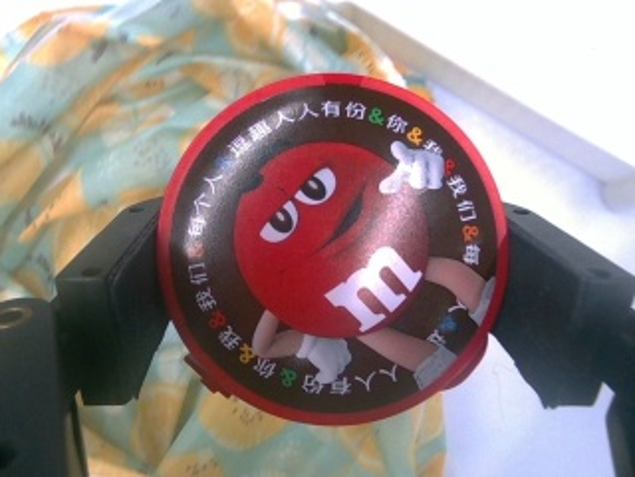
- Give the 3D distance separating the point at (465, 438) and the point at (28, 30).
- 29.3 cm.
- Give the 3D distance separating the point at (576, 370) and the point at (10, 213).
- 24.2 cm.
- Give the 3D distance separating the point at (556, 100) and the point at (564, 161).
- 3.2 cm.
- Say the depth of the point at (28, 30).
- 20.7 cm.
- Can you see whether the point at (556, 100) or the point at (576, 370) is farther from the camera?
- The point at (556, 100).
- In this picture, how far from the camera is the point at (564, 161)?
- 21.6 cm.
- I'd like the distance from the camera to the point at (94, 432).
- 19.1 cm.
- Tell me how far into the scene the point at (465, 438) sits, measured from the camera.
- 20.8 cm.
